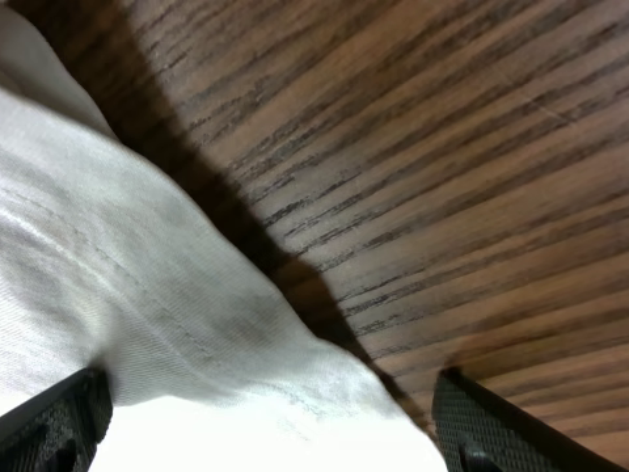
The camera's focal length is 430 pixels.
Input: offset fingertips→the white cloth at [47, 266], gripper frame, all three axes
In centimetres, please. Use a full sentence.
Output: The TCP reaches the white cloth after a tool-frame translation of 4.0 cm to the left, 3.4 cm up and 0.6 cm back.
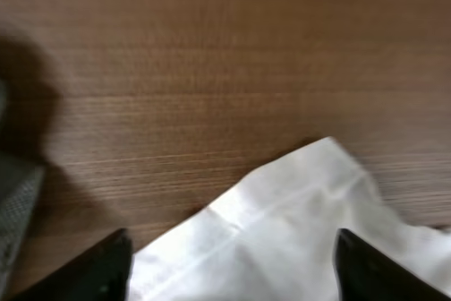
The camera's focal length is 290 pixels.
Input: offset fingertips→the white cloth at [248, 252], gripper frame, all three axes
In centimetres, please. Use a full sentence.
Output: The TCP reaches the white cloth after a tool-frame translation of 0.8 cm to the right, 5.2 cm down and 4.5 cm forward.
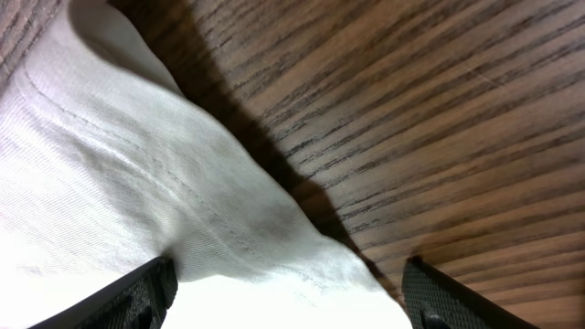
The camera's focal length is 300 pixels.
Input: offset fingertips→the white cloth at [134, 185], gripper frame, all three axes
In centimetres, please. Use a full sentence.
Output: The TCP reaches the white cloth after a tool-frame translation of 4.0 cm to the left, 3.4 cm up and 0.5 cm back.
